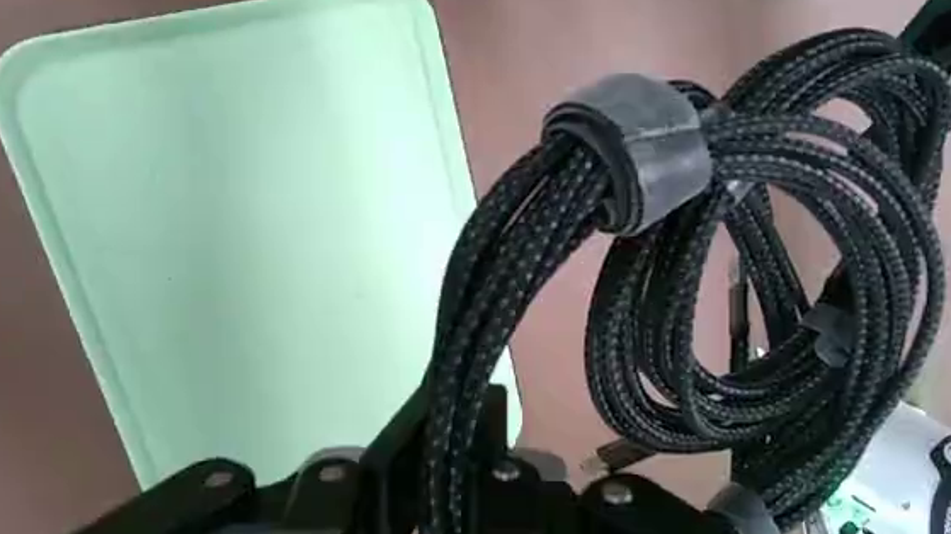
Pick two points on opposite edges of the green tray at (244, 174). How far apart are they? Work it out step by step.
Real size ≈ 26.9 cm
Edge pixels: (58, 280), (471, 190)
Apparent size = √((471 − 58)² + (280 − 190)²) = 423 px
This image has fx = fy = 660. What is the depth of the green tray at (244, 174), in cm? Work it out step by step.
Distance from the camera = focal length × real size ÷ apparent size = 660 × 26.9 ÷ 423 = 42.0 cm
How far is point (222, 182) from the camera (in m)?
0.421
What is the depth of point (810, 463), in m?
0.169
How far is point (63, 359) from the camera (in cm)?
39.6
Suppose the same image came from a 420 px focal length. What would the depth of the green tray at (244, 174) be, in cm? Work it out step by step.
Distance from the camera = focal length × real size ÷ apparent size = 420 × 26.9 ÷ 423 = 26.7 cm
